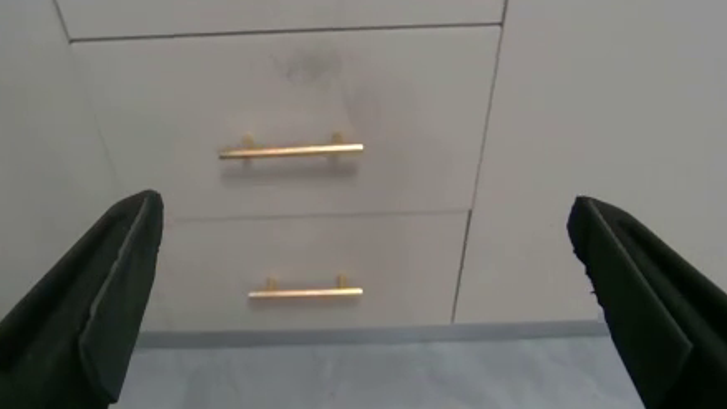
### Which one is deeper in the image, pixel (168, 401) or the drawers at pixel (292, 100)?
That's pixel (168, 401).

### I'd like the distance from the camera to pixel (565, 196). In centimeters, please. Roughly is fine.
64 centimeters.

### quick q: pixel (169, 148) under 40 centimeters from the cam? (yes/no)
No

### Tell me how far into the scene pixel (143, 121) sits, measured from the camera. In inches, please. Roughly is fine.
Looks like 21 inches.

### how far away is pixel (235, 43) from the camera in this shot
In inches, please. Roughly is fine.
I'd estimate 19 inches.

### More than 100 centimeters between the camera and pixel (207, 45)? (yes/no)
No

